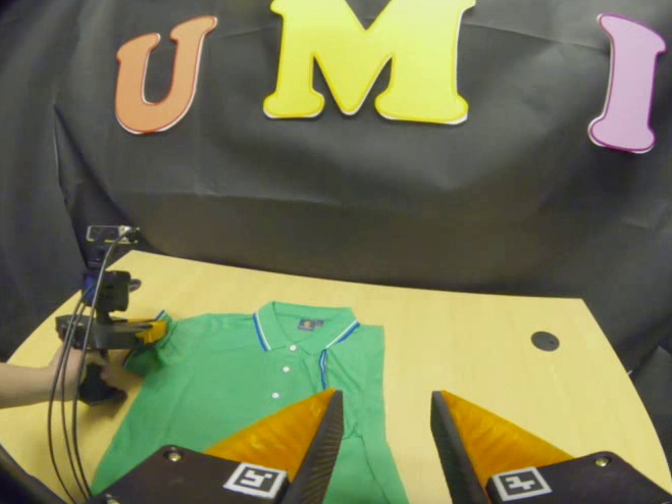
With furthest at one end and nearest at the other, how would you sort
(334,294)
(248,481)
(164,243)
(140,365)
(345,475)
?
(164,243)
(334,294)
(140,365)
(345,475)
(248,481)

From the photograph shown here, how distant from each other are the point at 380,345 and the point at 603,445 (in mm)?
374

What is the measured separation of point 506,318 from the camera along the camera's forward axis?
0.499 meters

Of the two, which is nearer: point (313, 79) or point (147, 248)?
point (313, 79)

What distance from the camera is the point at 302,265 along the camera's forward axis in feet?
2.067

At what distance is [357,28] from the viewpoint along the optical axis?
1.278 feet

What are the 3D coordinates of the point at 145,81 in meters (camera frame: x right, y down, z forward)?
(-0.415, -0.388, 0.501)

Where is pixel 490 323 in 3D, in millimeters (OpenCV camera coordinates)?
(258, 140, 492)

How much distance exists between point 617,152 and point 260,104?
0.614 metres

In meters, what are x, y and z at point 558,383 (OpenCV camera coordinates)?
(0.316, 0.224, 0.359)

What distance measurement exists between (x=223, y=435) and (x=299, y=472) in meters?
0.323

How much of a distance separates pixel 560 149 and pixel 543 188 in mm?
81

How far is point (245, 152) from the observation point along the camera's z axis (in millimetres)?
533

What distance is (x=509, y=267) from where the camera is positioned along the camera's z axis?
535 mm

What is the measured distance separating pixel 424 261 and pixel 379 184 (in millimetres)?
179

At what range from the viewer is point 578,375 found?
36.0 centimetres

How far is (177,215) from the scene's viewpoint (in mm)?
632

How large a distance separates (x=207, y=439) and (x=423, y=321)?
0.388 meters

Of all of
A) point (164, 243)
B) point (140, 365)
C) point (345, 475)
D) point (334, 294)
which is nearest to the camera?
point (345, 475)

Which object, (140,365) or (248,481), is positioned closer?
(248,481)

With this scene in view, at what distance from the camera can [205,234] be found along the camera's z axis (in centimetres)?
63.8

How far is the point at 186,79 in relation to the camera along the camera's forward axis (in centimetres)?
48.4

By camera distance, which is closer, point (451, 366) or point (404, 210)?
point (451, 366)
